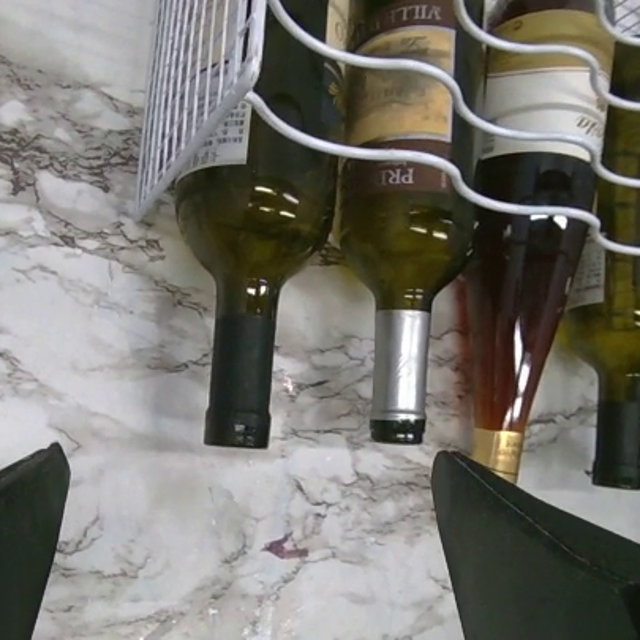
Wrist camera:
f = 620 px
In the pointing direction, the distance still to close between the jaws and the olive-green wine bottle seen at (406,222) is 0.18m.
The gold-capped bottle seen at (522,264) has a depth from the camera of 0.35m.
Measured from the fingertips, the rack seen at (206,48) is 0.16m away.
To grasp the olive-green wine bottle seen at (406,222), the jaws have to slide right.
